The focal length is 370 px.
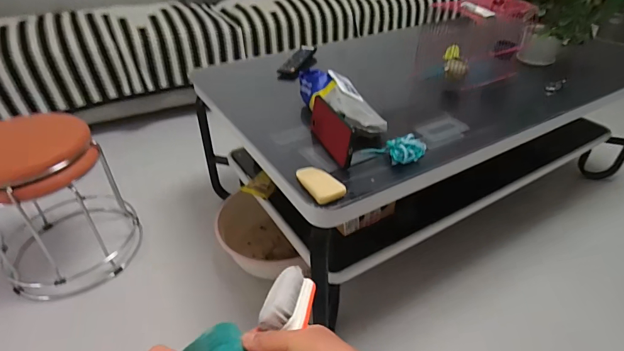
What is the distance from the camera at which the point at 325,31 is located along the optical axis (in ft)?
5.83

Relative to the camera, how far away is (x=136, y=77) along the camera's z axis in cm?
146.4

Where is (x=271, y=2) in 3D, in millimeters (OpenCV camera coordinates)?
(-188, -798, 1727)

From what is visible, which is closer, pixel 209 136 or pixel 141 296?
pixel 141 296

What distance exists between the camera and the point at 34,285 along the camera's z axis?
0.97 meters

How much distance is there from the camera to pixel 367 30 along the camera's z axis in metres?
1.85

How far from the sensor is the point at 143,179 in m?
1.29

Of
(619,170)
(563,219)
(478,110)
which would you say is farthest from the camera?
(563,219)

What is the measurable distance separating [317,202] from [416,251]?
0.81 metres

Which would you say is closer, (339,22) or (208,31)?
(208,31)

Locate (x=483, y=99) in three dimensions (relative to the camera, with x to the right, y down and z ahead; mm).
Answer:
(509, -225, 1110)

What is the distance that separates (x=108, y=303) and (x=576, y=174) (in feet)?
5.13

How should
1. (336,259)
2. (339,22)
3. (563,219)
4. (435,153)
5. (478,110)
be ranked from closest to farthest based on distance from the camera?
(435,153) → (336,259) → (478,110) → (563,219) → (339,22)

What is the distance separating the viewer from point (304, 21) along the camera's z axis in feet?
5.68

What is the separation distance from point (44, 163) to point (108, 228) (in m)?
0.35

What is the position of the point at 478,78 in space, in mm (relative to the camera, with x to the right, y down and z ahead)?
(435, -254, 976)

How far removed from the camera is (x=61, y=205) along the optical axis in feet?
3.79

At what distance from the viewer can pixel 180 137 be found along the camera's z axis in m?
1.44

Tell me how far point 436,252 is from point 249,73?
811mm

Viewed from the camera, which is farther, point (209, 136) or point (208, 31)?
point (208, 31)

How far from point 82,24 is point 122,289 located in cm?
105.9

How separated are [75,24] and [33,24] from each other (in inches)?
5.96

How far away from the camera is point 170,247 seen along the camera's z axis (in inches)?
43.36
